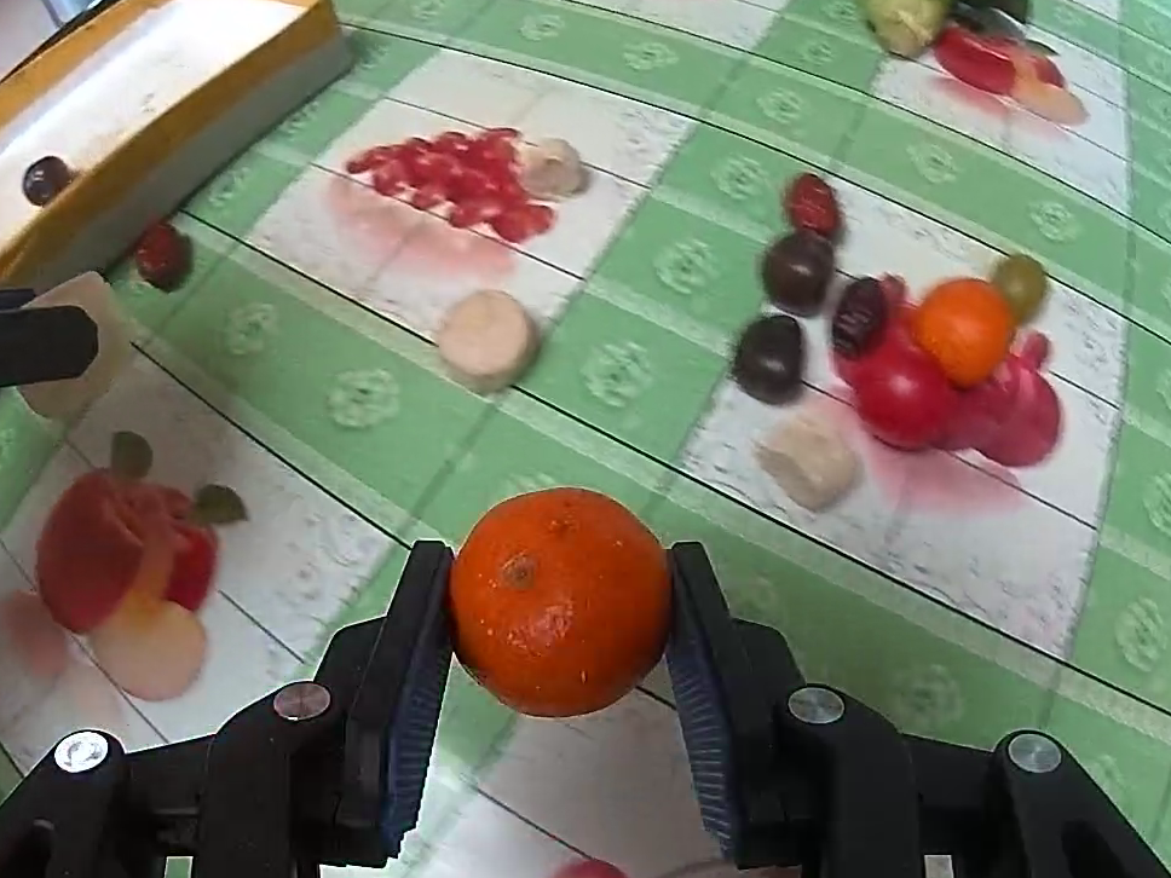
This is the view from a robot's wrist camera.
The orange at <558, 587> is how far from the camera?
9.5 centimeters

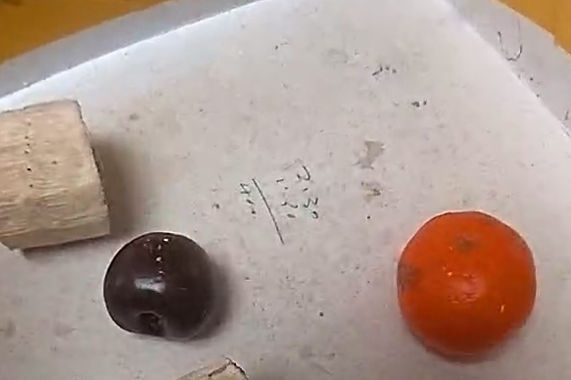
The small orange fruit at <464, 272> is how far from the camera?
12.8 centimeters

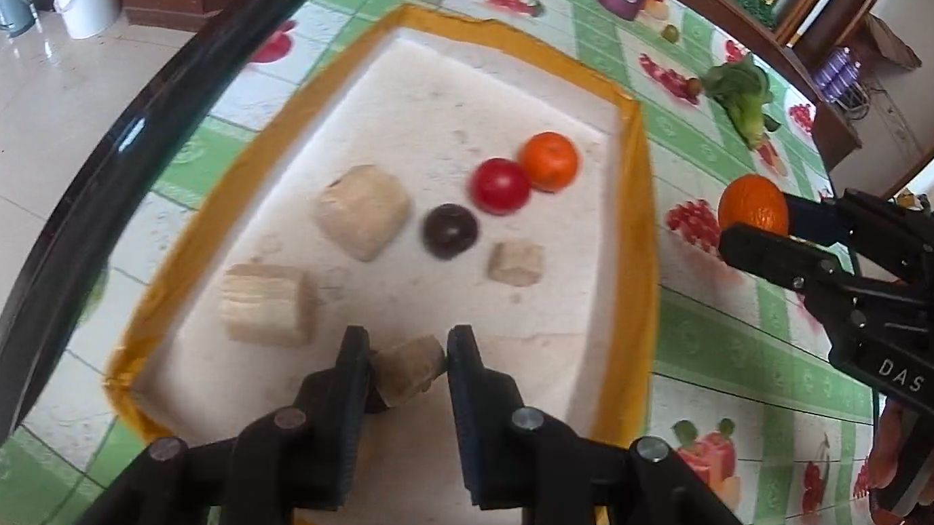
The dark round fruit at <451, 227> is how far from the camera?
19.4 centimeters

